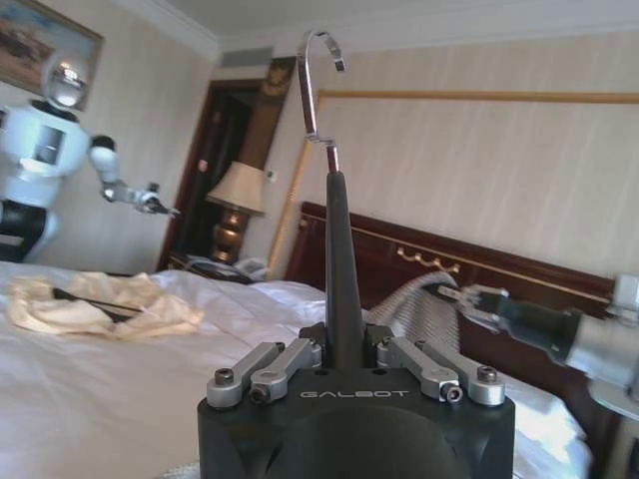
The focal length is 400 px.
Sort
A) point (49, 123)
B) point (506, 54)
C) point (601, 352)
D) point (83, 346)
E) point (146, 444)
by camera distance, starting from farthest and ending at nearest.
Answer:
point (506, 54), point (49, 123), point (83, 346), point (146, 444), point (601, 352)

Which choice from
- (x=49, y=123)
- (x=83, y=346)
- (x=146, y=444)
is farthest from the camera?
(x=49, y=123)

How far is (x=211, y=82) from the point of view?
3781mm

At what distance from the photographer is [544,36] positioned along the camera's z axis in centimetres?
194.5

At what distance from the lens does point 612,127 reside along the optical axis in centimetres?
171.4

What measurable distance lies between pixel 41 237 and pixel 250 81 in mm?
2280

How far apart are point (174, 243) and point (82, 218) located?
32.63 inches

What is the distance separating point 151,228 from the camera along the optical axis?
3.780 m

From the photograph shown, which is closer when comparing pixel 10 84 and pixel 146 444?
pixel 146 444

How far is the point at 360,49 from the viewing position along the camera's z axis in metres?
2.666

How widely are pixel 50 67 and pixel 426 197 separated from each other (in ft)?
5.981

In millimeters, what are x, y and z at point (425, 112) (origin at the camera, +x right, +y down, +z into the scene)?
(605, -777, 2294)

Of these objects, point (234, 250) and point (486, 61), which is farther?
point (234, 250)

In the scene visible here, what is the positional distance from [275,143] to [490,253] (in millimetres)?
1867

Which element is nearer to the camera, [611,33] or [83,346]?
[83,346]

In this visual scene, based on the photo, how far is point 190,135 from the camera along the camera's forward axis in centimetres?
383.8

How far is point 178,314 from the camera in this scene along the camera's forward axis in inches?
52.83

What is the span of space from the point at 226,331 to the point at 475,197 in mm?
1412

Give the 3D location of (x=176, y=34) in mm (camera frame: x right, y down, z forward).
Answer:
(-1312, -1894, 3502)

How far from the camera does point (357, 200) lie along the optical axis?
249.4 centimetres

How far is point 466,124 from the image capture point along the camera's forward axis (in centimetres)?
212.7

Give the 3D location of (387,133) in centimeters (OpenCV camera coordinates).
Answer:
(40.6, -69.3, 243.3)

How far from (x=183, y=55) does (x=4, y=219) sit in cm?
262.1
